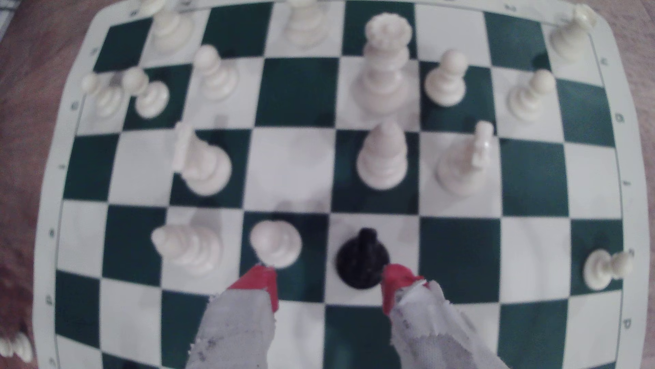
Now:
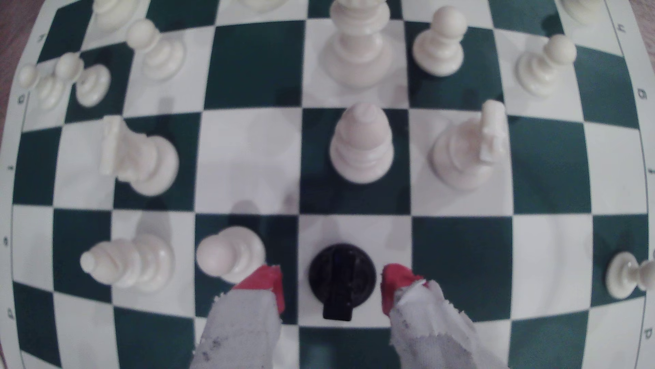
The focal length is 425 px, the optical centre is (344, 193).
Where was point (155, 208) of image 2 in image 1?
[208, 206]
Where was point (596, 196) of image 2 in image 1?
[573, 203]
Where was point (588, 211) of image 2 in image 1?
[567, 215]
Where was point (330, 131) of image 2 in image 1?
[357, 148]
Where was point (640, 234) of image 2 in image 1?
[614, 236]
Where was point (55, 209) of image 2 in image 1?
[110, 205]
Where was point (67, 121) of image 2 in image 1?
[125, 128]
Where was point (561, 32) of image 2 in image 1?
[547, 68]
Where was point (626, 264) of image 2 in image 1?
[601, 259]
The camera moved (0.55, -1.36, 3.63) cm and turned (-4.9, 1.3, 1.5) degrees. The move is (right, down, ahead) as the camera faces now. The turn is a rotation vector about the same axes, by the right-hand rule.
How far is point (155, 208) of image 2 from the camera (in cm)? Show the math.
In image 1: (208, 206)
Lens distortion: too large to triangulate
Depth ≈ 14.0 cm
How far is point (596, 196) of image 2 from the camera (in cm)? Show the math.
In image 1: (573, 203)
Lens distortion: too large to triangulate
Depth ≈ 13.9 cm
